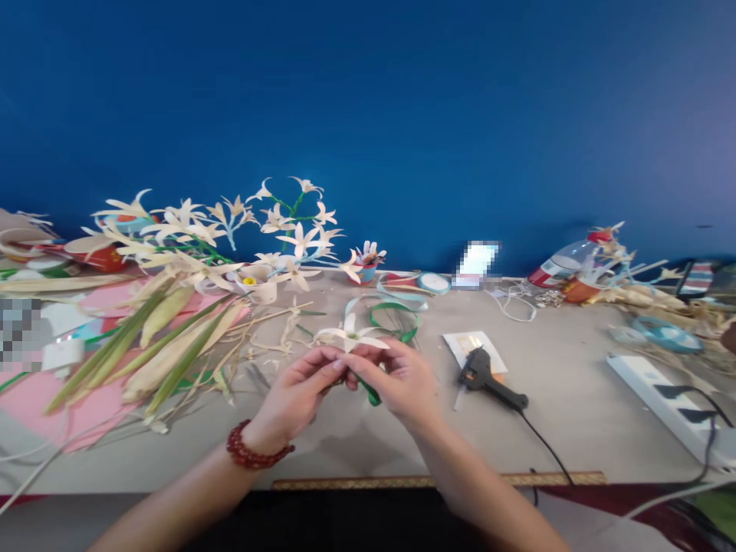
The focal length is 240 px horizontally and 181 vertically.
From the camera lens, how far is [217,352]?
0.399 meters

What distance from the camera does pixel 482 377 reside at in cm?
41.4

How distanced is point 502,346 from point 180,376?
22.46 inches

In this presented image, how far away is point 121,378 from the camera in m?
0.338

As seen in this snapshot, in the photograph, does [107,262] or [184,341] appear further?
[107,262]

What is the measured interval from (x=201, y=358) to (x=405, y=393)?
1.146 feet

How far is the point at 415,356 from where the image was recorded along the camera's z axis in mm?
251

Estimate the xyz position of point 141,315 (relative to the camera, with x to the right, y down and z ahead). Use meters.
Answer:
(-0.405, 0.094, 0.406)

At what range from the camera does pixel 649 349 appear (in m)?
0.548

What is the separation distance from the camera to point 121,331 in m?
0.378

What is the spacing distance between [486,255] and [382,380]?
44.9 centimetres

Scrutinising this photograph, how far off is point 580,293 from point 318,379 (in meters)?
0.671

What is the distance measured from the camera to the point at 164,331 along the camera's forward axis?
405 mm

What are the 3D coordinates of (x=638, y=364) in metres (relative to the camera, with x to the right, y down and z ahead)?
(0.511, 0.221, 0.488)

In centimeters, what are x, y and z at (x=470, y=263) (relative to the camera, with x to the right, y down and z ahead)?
(23.6, -3.9, 57.0)

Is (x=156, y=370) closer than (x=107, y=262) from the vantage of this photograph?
Yes

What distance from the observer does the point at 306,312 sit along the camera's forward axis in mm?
477

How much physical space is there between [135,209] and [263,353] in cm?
33.0

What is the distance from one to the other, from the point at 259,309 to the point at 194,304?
130mm

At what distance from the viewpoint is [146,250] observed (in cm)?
24.6

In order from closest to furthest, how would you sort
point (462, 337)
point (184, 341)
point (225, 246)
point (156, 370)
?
point (156, 370) < point (184, 341) < point (225, 246) < point (462, 337)

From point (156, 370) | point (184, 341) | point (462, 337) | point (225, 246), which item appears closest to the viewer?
point (156, 370)
